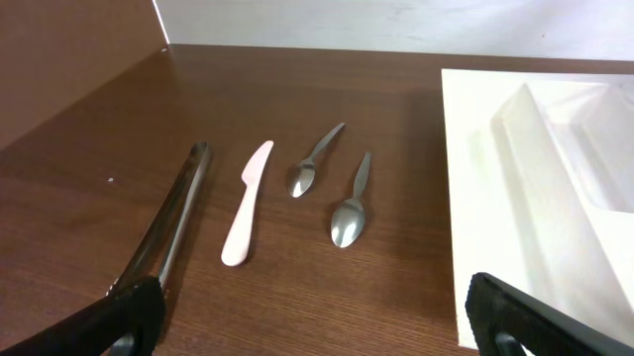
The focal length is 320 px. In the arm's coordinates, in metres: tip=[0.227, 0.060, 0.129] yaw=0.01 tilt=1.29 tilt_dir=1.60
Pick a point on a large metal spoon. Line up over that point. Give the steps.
Large metal spoon: at (349, 217)
Spot straight below the gripper: below the image
Offset right in the image ≈ 0.018 m
Offset up in the image ≈ 0.134 m
Image right, in the arm's axes = (cos(yaw), sin(yaw)) = (cos(0.01), sin(0.01)) = (1.000, 0.010)
Image up, in the arm's axes = (-sin(yaw), cos(yaw)) = (-0.010, 1.000)
Move = offset right × image right + offset up × image up = 0.018 × (1.000, 0.010) + 0.134 × (-0.010, 1.000) = (0.017, 0.134) m
Goal = tip + move = (0.227, 0.060) + (0.017, 0.134) = (0.244, 0.194) m
Distance to move = √(0.017² + 0.134²) = 0.135 m
Lined up before moving (within 0.02 m)? 0.135 ≥ 0.02, so no
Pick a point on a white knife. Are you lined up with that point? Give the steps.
White knife: at (239, 237)
Spot straight below the gripper: below the image
Offset right in the image ≈ -0.077 m
Offset up in the image ≈ 0.125 m
Image right, in the arm's axes = (cos(yaw), sin(yaw)) = (cos(0.01), sin(0.01)) = (1.000, 0.010)
Image up, in the arm's axes = (-sin(yaw), cos(yaw)) = (-0.010, 1.000)
Move = offset right × image right + offset up × image up = -0.077 × (1.000, 0.010) + 0.125 × (-0.010, 1.000) = (-0.078, 0.124) m
Goal = tip + move = (0.227, 0.060) + (-0.078, 0.124) = (0.149, 0.184) m
Distance to move = √((-0.078)² + 0.124²) = 0.146 m
Lined up (within 0.02 m)? 0.146 ≥ 0.02, so no
